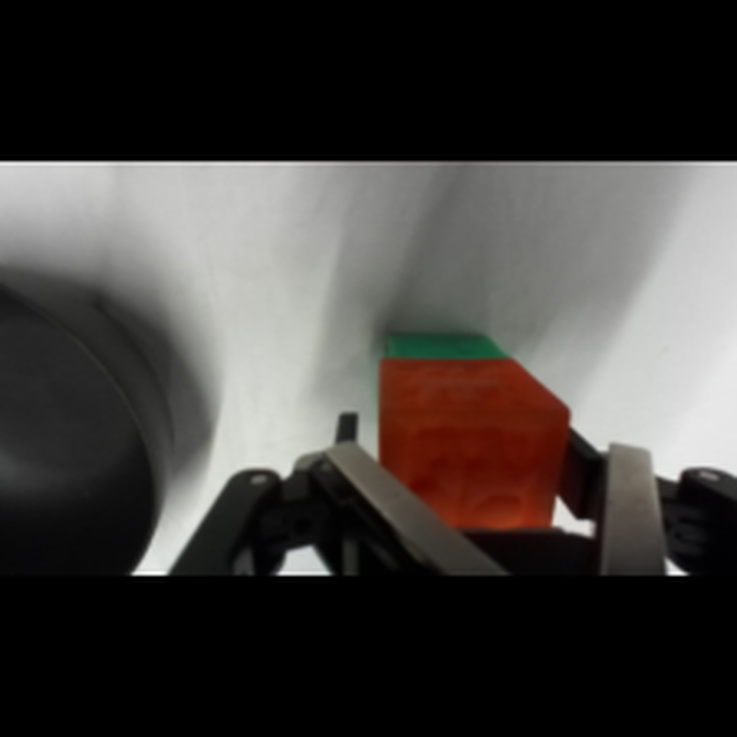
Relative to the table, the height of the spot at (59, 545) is 1.1 in.
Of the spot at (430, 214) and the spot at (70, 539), the spot at (70, 539) is higher.
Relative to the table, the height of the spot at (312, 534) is 4.6 in.
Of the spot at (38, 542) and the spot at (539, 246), the spot at (539, 246) is lower.
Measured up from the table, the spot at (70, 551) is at 1.2 in.
